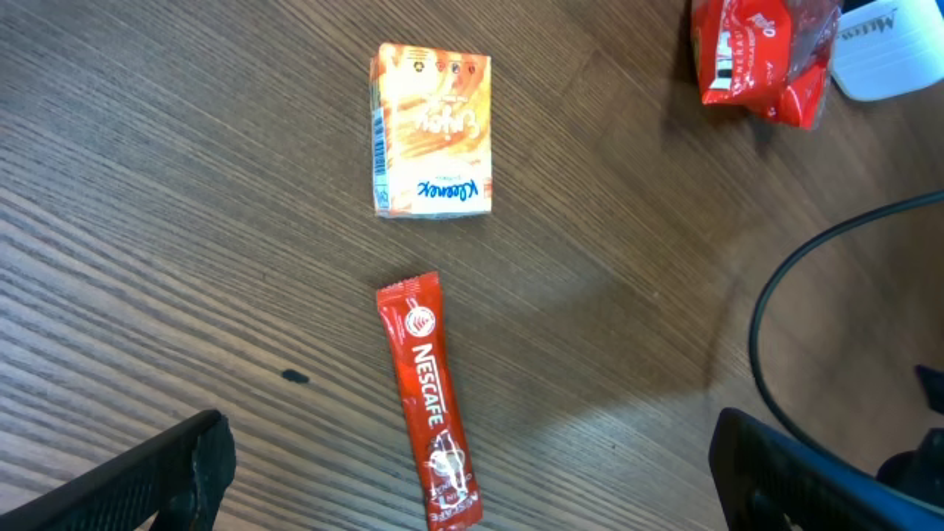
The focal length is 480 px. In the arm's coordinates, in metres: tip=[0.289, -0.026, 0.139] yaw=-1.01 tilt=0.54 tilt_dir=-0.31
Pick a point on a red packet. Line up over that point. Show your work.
Red packet: at (407, 300)
Going straight down, the gripper lands at: (337, 300)
Offset right in the picture ~ 0.032 m
Offset up in the picture ~ 0.000 m
Picture right, in the arm's axes = (cos(yaw), sin(yaw)) = (cos(-1.01), sin(-1.01)) = (0.532, -0.847)
Picture up, in the arm's axes = (-sin(yaw), cos(yaw)) = (0.847, 0.532)
Move = offset right * picture right + offset up * picture up = 0.032 * (0.532, -0.847) + 0.000 * (0.847, 0.532) = (0.017, -0.027) m
New position = tip + move = (0.289, -0.026) + (0.017, -0.027) = (0.306, -0.053) m
Length of the move = sqrt(0.017**2 + (-0.027)**2) = 0.032 m
Already lined up (within 0.02 m)? 0.032 >= 0.02, so no
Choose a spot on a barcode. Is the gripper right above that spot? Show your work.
Barcode: at (381, 196)
Going straight down, the gripper lands at: (337, 300)
Offset right in the picture ~ 0.017 m
Offset up in the picture ~ 0.050 m
Picture right, in the arm's axes = (cos(yaw), sin(yaw)) = (cos(-1.01), sin(-1.01)) = (0.532, -0.847)
Picture up, in the arm's axes = (-sin(yaw), cos(yaw)) = (0.847, 0.532)
Move = offset right * picture right + offset up * picture up = 0.017 * (0.532, -0.847) + 0.050 * (0.847, 0.532) = (0.051, 0.012) m
New position = tip + move = (0.289, -0.026) + (0.051, 0.012) = (0.340, -0.014) m
Length of the move = sqrt(0.051**2 + 0.012**2) = 0.052 m
Lined up (within 0.02 m)? 0.052 >= 0.02, so no
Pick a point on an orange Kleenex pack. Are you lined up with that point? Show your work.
Orange Kleenex pack: at (431, 83)
Going straight down, the gripper lands at: (337, 300)
Offset right in the picture ~ 0.037 m
Offset up in the picture ~ 0.101 m
Picture right, in the arm's axes = (cos(yaw), sin(yaw)) = (cos(-1.01), sin(-1.01)) = (0.532, -0.847)
Picture up, in the arm's axes = (-sin(yaw), cos(yaw)) = (0.847, 0.532)
Move = offset right * picture right + offset up * picture up = 0.037 * (0.532, -0.847) + 0.101 * (0.847, 0.532) = (0.105, 0.022) m
New position = tip + move = (0.289, -0.026) + (0.105, 0.022) = (0.394, -0.004) m
Length of the move = sqrt(0.105**2 + 0.022**2) = 0.107 m
Lined up (within 0.02 m)? 0.107 >= 0.02, so no
